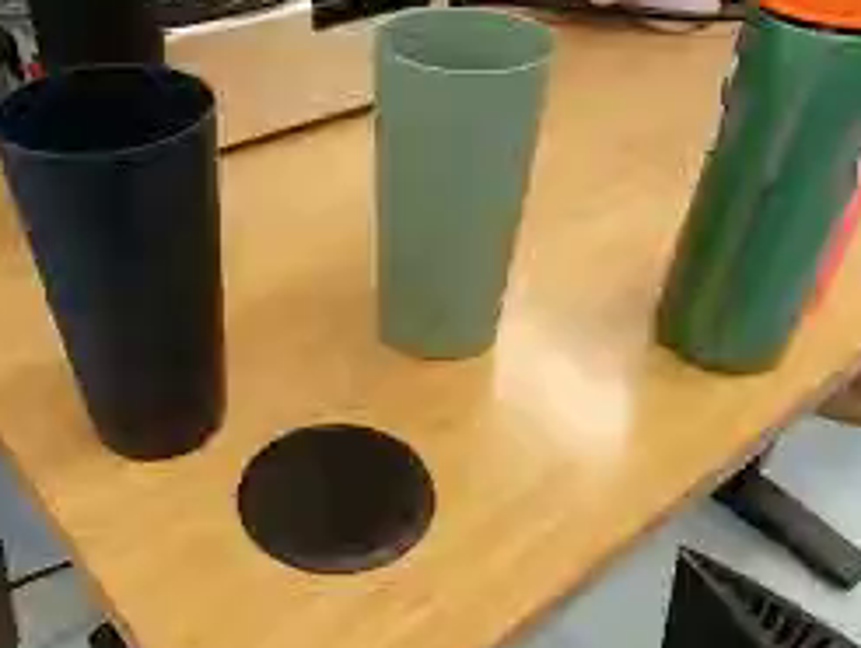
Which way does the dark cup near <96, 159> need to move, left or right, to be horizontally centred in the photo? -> Right.
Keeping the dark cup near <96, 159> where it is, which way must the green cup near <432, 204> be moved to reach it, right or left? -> Left.
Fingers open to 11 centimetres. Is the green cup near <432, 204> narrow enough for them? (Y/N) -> Y.
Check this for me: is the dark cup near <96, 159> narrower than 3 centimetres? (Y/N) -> N.
